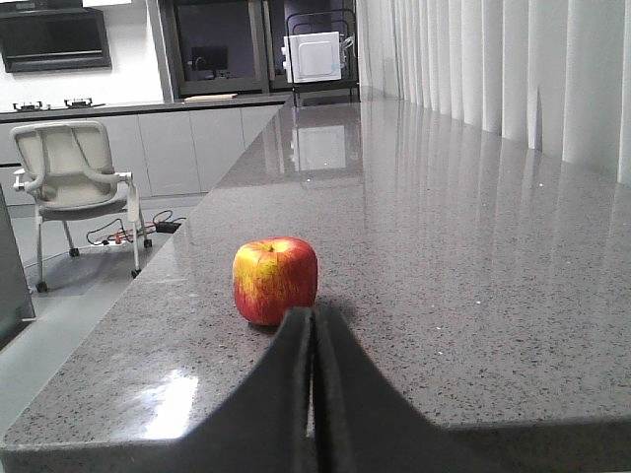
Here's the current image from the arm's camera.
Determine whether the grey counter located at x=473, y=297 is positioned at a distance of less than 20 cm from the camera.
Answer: no
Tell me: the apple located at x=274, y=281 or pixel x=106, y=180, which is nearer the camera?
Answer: the apple located at x=274, y=281
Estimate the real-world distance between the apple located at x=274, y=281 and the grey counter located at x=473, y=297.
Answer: 16 cm
